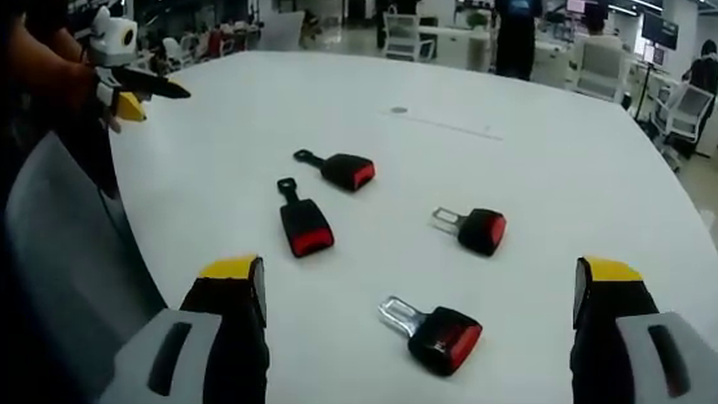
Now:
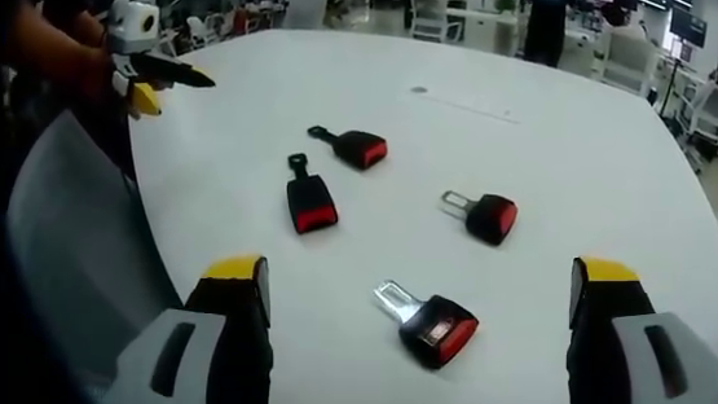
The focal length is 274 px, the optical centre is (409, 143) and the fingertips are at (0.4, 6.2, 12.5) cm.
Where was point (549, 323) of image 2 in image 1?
[550, 326]
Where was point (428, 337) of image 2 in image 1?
[438, 346]
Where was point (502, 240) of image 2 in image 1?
[494, 251]
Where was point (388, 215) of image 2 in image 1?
[382, 234]
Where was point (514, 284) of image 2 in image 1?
[509, 291]
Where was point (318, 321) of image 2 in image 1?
[326, 340]
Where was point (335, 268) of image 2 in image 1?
[337, 288]
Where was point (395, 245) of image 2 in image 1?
[392, 262]
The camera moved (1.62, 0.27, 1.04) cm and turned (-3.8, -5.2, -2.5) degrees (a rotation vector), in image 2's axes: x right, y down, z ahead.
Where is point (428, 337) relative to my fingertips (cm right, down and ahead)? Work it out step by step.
Same point in image 1: (438, 346)
Lens distortion: large, but it mostly cancels out here
Corrected for the turn = (438, 346) rotated by (3.8, 5.2, 2.5) degrees = (453, 323)
Disparity in x = 453 - 428 = 25 px
Pixels from centre = 453 - 409 = 44 px
Depth = (focal length · move right - pixels from centre · move ahead) / disparity = (274 · 1.62 - 44 · 1.04) / 25 = (443.88 - 45.76) / 25 = 398.12 / 25 = 15.9 cm
Right of the camera ≈ 1.3 cm
Down from the camera ≈ 13.9 cm
From the fingertips = (right, down, depth) - fingertips = (1.3, 13.9, 15.9) - (0.4, 6.2, 12.5) = (0.9, 7.7, 3.4) cm
Between the fingers? no
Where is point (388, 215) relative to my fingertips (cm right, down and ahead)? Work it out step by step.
Same point in image 1: (382, 234)
Lens distortion: too large to triangulate
Depth by eye ≈ 30.7 cm
Right of the camera ≈ -2.4 cm
Down from the camera ≈ 8.3 cm
From the fingertips = (right, down, depth) - fingertips = (-2.4, 8.3, 30.7) - (0.4, 6.2, 12.5) = (-2.8, 2.1, 18.2) cm
Between the fingers? no
